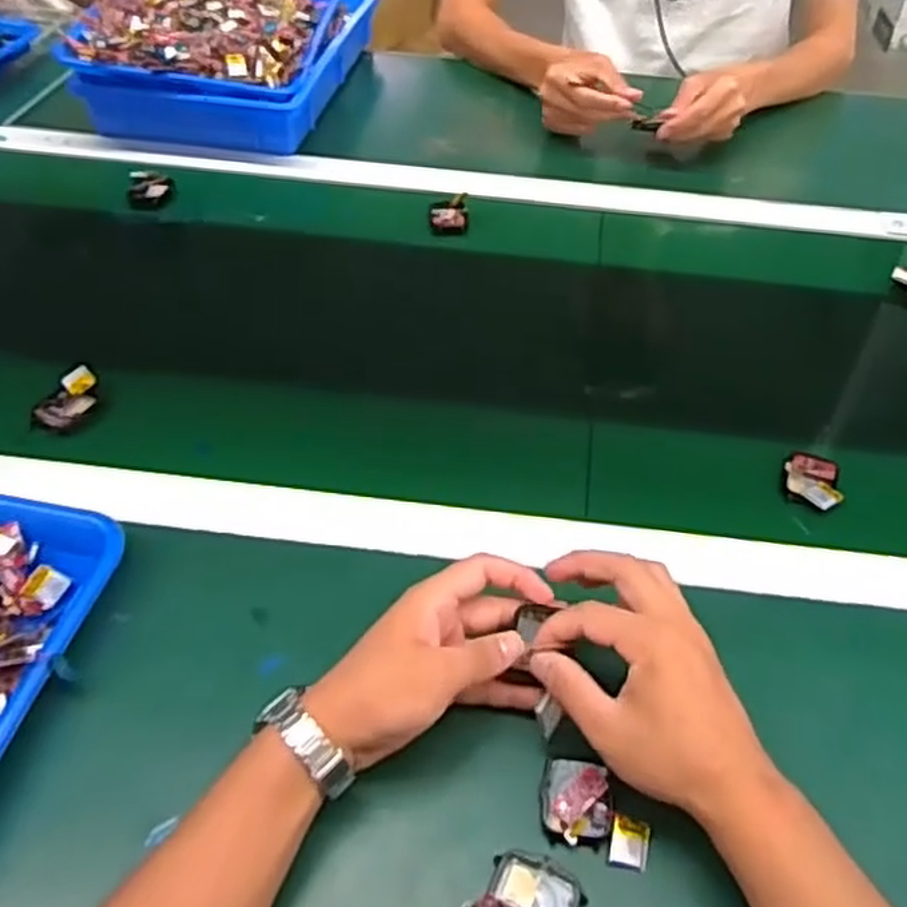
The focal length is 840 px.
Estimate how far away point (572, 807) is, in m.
0.444
